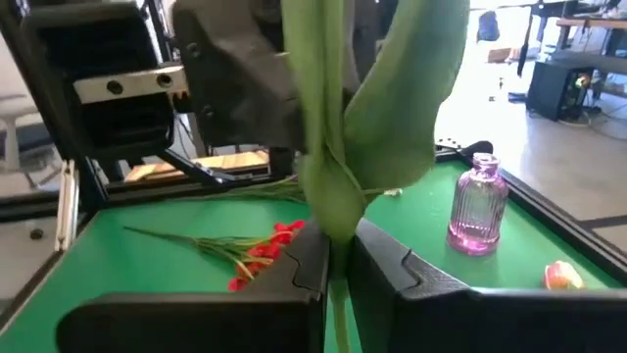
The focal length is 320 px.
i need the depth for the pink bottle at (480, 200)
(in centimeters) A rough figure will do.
39 centimeters
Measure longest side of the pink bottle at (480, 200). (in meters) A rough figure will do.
0.13 meters
